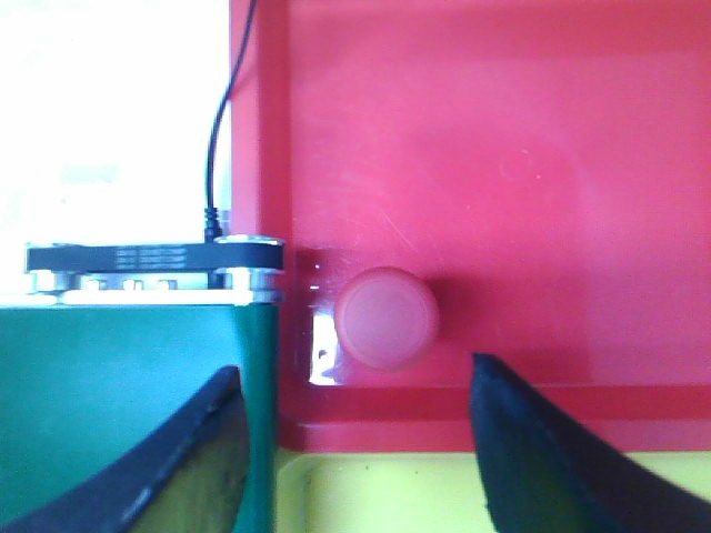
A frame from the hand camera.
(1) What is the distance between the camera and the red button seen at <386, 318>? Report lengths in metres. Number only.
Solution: 0.194
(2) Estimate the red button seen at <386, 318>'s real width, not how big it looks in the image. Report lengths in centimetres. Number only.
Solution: 3.6
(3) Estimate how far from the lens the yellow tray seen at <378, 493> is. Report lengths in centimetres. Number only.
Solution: 26.3
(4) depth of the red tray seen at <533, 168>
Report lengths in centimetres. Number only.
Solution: 27.3
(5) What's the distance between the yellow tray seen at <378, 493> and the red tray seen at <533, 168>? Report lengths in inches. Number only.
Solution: 6.9
